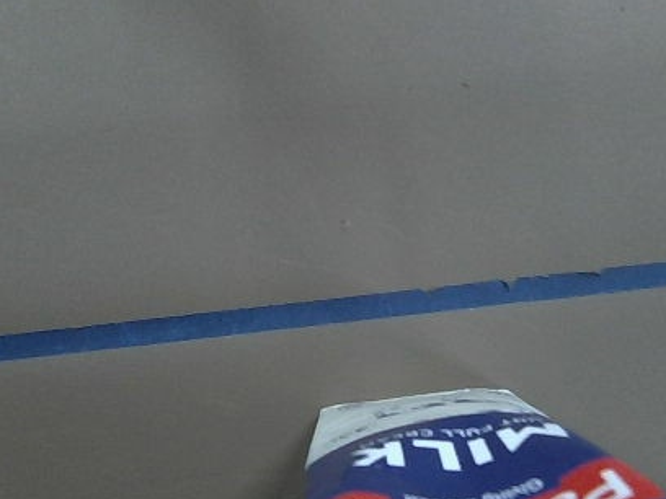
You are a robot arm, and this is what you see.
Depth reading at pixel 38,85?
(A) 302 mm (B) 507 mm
A
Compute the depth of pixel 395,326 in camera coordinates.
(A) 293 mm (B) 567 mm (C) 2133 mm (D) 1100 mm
A
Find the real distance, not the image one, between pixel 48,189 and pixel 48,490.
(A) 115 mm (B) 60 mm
A
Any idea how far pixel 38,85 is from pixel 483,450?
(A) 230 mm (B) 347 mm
A
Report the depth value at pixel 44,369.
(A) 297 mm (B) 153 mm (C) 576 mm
A
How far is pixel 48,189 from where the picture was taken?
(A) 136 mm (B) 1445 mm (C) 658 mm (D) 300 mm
D
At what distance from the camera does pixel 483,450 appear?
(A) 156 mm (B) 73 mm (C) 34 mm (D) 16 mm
A
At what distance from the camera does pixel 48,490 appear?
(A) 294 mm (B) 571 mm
A
